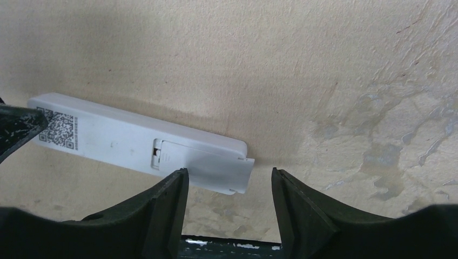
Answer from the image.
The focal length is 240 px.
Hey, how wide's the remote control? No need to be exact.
4 centimeters
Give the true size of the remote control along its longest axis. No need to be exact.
14 centimeters
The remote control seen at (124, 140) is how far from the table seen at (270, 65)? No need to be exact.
11 centimeters
